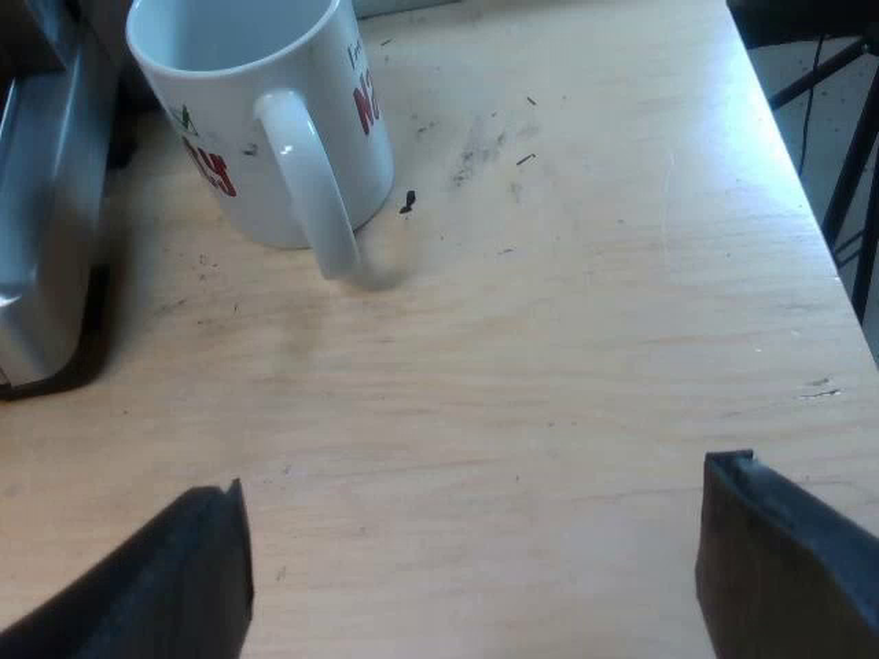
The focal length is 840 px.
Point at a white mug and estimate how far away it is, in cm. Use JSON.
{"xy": [261, 83], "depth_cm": 29.0}
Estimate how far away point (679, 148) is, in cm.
36.7
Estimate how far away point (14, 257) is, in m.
0.312
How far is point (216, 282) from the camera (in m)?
0.362
